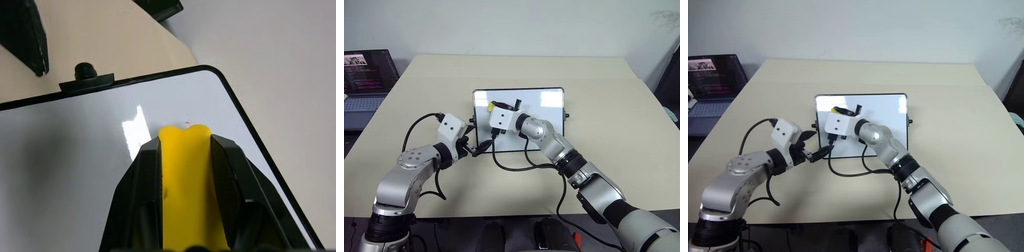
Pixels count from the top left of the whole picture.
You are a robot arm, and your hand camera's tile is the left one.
Tell me the distance from the viewpoint to the yellow eraser seen at (186, 179). I need it in meters. Reply in plain English.
It's 0.092 m away.

how far is it pixel (211, 86) to the yellow eraser seen at (186, 179)
I need it in meters. Reply in plain English.
I get 0.074 m.

Range to pixel (113, 217) in meters? Reply in plain English.
Roughly 0.060 m from the viewpoint.

At what distance from the camera does pixel (128, 81) appear in meters? Reply in plain English.
About 0.129 m.

Check if pixel (223, 131) is closer to camera than pixel (206, 206).
No

What distance separates pixel (128, 94) from the camera in meters? Reply in plain English.
Maybe 0.127 m.

Where along the depth axis is pixel (185, 87), counting from the camera in meters? Reply in plain English.
Roughly 0.137 m.

